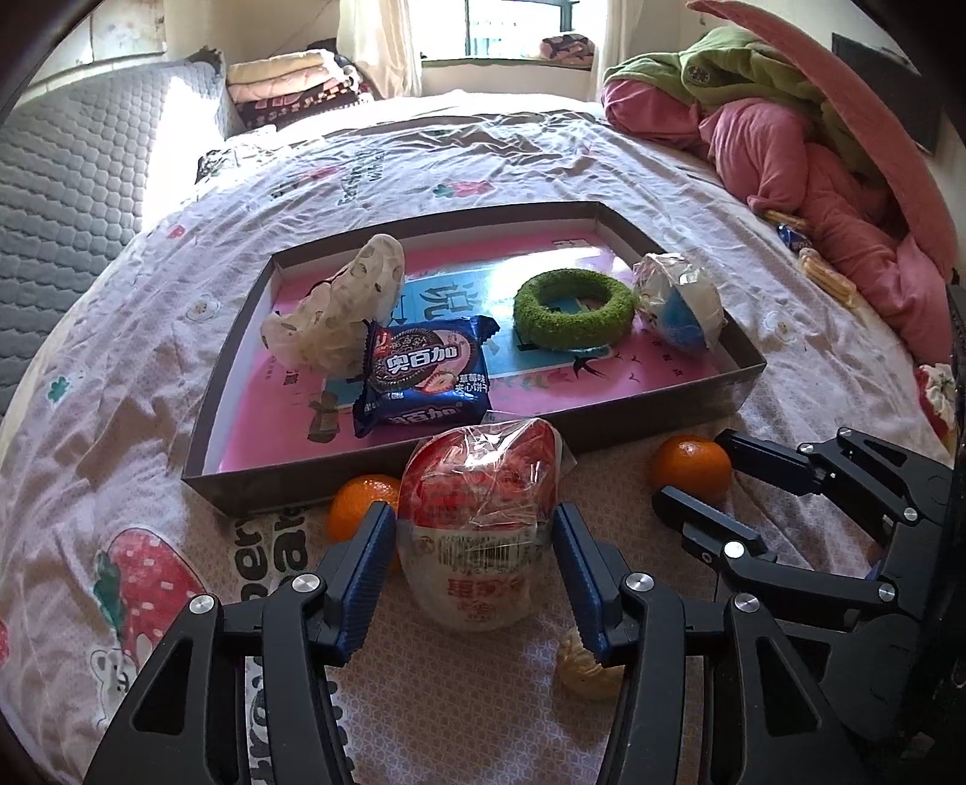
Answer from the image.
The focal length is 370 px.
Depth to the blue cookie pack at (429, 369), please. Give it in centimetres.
The blue cookie pack at (429, 369) sits about 17.2 centimetres away.
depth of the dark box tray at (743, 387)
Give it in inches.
Around 6.4 inches.
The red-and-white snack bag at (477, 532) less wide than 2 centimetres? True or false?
false
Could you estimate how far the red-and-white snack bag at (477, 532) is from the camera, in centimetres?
It's roughly 10.1 centimetres from the lens.
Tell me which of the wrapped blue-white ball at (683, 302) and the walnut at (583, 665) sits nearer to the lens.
The walnut is the nearer one.
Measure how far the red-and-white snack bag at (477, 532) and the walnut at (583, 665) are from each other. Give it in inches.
Estimated: 2.5 inches.
